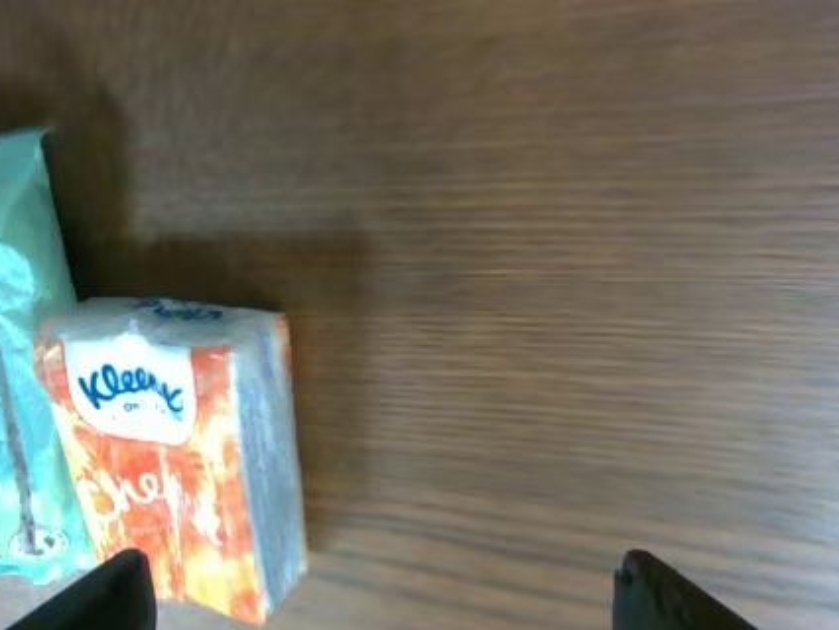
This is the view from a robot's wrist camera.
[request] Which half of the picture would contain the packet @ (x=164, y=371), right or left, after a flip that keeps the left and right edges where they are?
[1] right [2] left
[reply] 2
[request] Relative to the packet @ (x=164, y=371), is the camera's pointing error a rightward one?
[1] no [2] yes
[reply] 2
